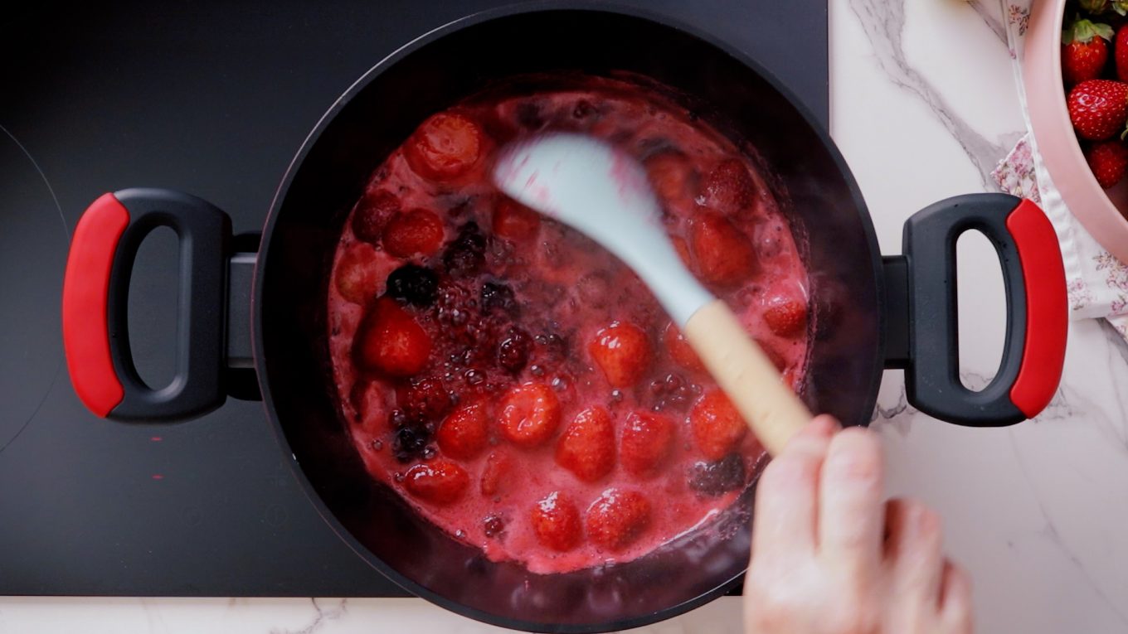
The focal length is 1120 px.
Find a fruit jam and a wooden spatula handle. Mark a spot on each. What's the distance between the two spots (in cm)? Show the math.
Fruit jam: pixel (554, 335), depth ≈ 51.6 cm
Wooden spatula handle: pixel (746, 375), depth ≈ 40.8 cm
Difference across the image ≈ 7.2 cm
Depth difference = 51.6 - 40.8 = 10.8 cm
Total distance = √(difference across the image² + depth difference²) = √(7.2² + 10.8²) = 13.0 cm
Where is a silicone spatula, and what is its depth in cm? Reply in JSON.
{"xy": [649, 252], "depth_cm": 48.0}
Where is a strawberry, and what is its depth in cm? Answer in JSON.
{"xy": [444, 147], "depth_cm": 51.1}
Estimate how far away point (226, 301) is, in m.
0.42
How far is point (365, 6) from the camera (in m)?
0.50
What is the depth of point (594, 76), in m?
0.51
